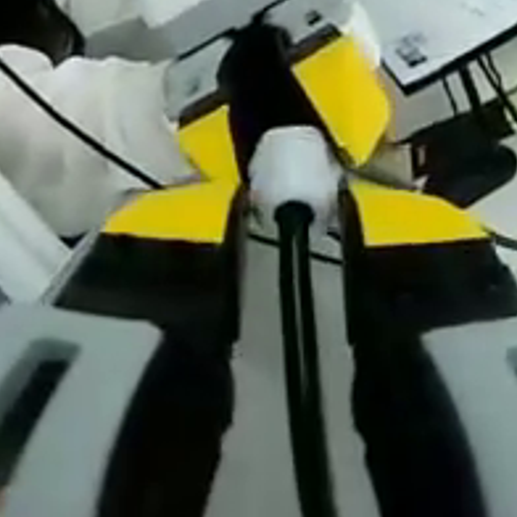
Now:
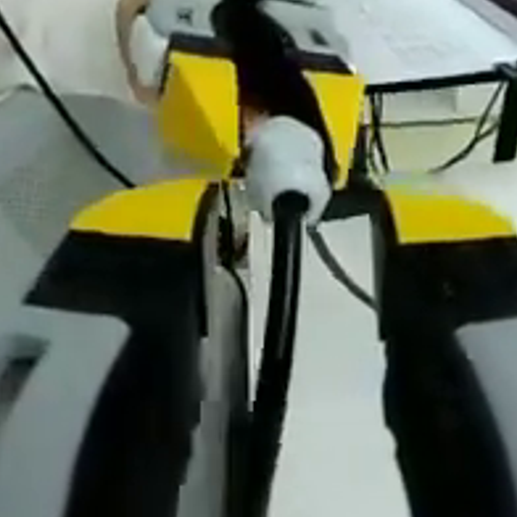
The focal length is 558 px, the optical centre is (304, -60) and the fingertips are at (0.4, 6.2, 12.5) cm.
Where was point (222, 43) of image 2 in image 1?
[223, 90]
